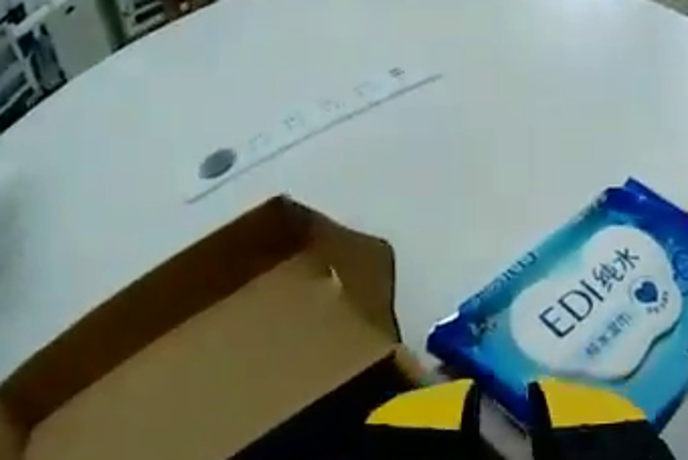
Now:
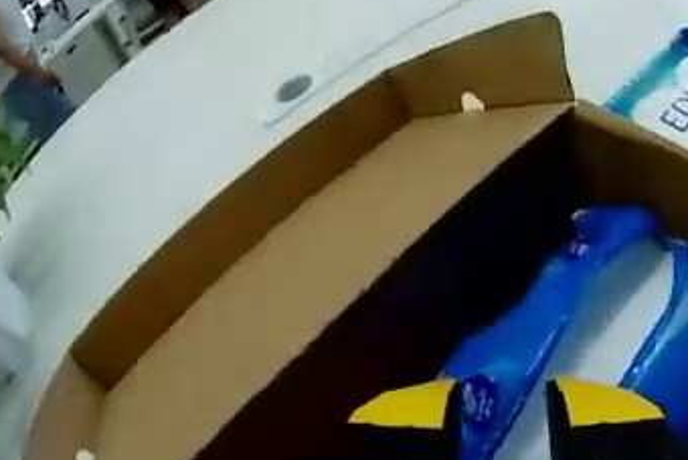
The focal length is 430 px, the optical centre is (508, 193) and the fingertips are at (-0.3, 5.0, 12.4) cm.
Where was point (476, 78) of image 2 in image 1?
[336, 261]
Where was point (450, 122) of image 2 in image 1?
[318, 287]
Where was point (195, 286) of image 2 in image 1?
[102, 364]
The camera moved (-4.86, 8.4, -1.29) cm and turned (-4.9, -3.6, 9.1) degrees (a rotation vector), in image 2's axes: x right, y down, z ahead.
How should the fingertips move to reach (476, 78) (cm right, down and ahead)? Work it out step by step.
Match in image 1: (336, 261)
Lens distortion: small
Corrected for the turn = (336, 261) rotated by (4.9, 3.6, -9.1) degrees = (378, 246)
Disparity in y = 246 − 78 = 168 px
Pixels from centre = 246 − 193 = 53 px
Depth = (focal length × move down − pixels from centre × move ahead) ÷ disparity = (430 × 8.4 − 53 × (-1.29)) ÷ 168 = (3612 − (-68.37)) ÷ 168 = 3680.37 ÷ 168 = 21.9 cm
Right of the camera ≈ -1.7 cm
Down from the camera ≈ -6.0 cm
From the fingertips = (right, down, depth) − fingertips = (-1.7, -6.0, 21.9) − (-0.3, 5.0, 12.4) = (-1.4, -11.0, 9.5) cm
Between the fingers? no
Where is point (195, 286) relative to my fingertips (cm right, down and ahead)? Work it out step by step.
Match in image 1: (102, 364)
Lens distortion: too large to triangulate
Estimated depth ≈ 20.5 cm
Right of the camera ≈ -19.0 cm
Down from the camera ≈ 5.6 cm
From the fingertips = (right, down, depth) − fingertips = (-19.0, 5.6, 20.5) − (-0.3, 5.0, 12.4) = (-18.7, 0.6, 8.1) cm
Between the fingers? no
